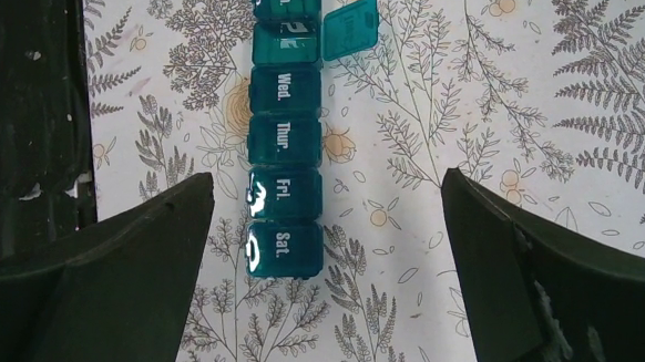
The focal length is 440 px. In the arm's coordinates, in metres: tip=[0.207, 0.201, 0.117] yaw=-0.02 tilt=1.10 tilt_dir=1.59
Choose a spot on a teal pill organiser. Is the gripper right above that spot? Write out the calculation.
Teal pill organiser: at (280, 194)
Spot straight below the gripper: (345, 200)
Offset right in the image: about -0.033 m
Offset up in the image: about 0.002 m
Image right, in the arm's axes = (cos(yaw), sin(yaw)) = (cos(-0.02), sin(-0.02)) = (1.000, -0.020)
Image up, in the arm's axes = (-sin(yaw), cos(yaw)) = (0.020, 1.000)
Move = offset right * image right + offset up * image up = -0.033 * (1.000, -0.020) + 0.002 * (0.020, 1.000) = (-0.033, 0.003) m
New position = tip + move = (0.207, 0.201) + (-0.033, 0.003) = (0.174, 0.204) m
Distance to move = sqrt((-0.033)^2 + 0.003^2) = 0.033 m
Lined up (within 0.02 m)? 0.033 >= 0.02, so no
